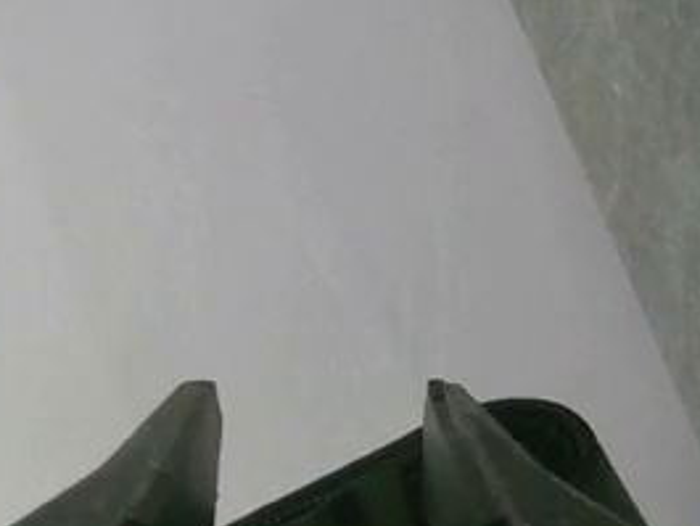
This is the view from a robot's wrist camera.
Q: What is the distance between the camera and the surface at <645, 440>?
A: It's about 81.5 centimetres away.
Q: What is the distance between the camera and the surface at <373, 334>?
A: It's about 82.8 centimetres away.
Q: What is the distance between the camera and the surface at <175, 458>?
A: It's about 10.9 centimetres away.
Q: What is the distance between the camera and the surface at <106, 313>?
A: It's about 83.4 centimetres away.
